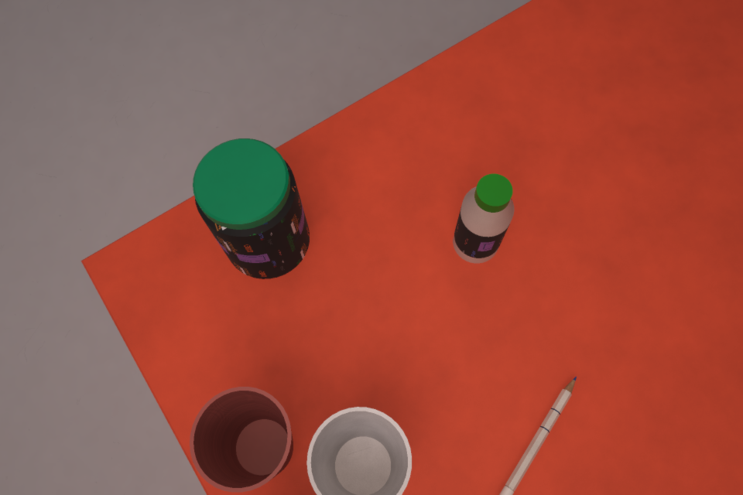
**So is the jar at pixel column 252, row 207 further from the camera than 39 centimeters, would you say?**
Yes.

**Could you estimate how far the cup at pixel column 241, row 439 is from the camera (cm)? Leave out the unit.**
58.0

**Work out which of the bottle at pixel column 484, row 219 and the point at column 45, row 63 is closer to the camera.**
bottle at pixel column 484, row 219

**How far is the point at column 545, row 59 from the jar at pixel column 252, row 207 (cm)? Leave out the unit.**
39.8

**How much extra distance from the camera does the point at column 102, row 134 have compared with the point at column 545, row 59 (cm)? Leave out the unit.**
68.2

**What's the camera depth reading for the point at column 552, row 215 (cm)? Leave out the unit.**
65.7

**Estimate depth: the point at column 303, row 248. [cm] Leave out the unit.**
62.3

